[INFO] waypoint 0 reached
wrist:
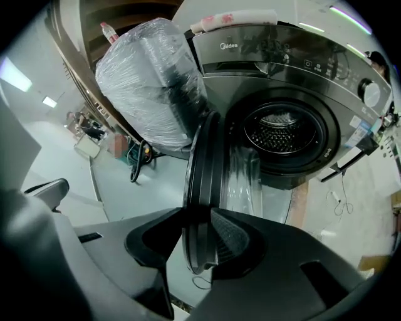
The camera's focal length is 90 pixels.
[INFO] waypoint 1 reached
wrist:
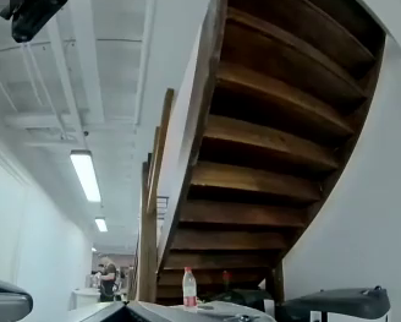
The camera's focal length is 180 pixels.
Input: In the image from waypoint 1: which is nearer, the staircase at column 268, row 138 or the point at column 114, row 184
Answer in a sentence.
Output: The nearer one is the staircase at column 268, row 138.
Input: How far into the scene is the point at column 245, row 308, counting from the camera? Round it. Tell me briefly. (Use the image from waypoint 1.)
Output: Roughly 0.85 m.
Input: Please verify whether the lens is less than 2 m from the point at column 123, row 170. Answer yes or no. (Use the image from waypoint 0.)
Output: Yes.
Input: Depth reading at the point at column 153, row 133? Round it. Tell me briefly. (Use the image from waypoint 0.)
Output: Around 0.74 m.
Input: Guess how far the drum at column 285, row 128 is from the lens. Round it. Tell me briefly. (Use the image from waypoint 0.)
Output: 0.48 m from the camera.
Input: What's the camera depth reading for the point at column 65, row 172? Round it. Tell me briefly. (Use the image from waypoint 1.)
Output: 2.08 m.
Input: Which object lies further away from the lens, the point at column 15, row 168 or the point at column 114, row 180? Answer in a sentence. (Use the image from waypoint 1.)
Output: The more distant is the point at column 114, row 180.
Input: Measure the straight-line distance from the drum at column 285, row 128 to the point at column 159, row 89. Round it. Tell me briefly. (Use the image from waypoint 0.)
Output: Around 0.81 m, point to point.
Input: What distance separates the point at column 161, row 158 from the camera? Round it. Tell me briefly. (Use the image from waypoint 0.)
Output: Estimated at 1.13 m.
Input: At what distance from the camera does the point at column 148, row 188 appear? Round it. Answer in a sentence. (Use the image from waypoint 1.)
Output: It's roughly 1.64 m from the lens.
